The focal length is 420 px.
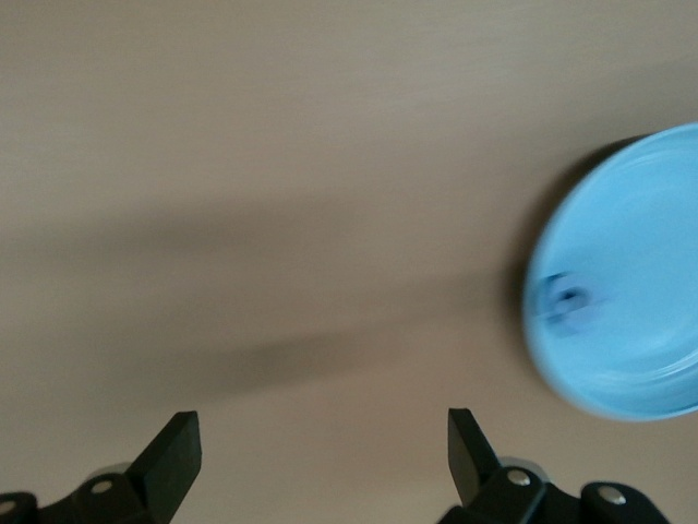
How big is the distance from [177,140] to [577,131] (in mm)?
234

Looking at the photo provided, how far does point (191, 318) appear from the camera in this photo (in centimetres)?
26.2

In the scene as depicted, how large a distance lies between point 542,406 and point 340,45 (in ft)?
0.900

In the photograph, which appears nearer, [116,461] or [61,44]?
[61,44]

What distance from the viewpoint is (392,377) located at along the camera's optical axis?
285 mm

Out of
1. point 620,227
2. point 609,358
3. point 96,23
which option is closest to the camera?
point 96,23

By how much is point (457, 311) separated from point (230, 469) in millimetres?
192

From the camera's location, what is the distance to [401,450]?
30.2 cm

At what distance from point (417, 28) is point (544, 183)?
0.390ft

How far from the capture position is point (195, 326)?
0.867ft

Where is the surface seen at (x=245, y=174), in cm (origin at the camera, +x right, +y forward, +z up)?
(-6.1, 24.2, 5.1)

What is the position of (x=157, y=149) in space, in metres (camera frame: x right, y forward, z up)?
(-0.108, 0.234, 0.064)

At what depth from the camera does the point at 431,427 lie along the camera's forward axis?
0.299m

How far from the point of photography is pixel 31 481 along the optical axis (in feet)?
0.929

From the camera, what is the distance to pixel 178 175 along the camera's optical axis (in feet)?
0.784

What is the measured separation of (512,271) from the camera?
272mm

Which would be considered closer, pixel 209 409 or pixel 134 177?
pixel 134 177
